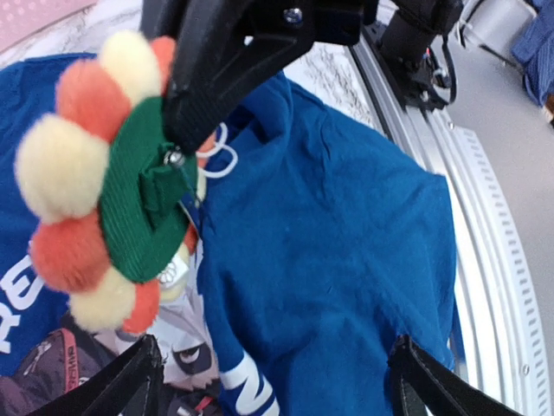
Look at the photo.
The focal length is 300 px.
forward reach from the gripper tips to the royal blue panda T-shirt near column 31, row 309 - 2.4cm
end effector lateral offset to the royal blue panda T-shirt near column 31, row 309 - left 14.1cm
